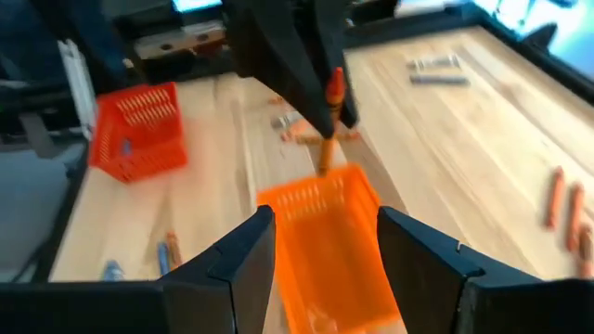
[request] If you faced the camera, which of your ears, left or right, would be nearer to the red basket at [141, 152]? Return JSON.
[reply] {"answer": "right"}
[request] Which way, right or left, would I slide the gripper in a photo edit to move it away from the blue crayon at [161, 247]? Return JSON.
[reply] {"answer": "right"}
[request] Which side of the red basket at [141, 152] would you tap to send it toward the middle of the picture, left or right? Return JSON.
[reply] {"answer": "left"}
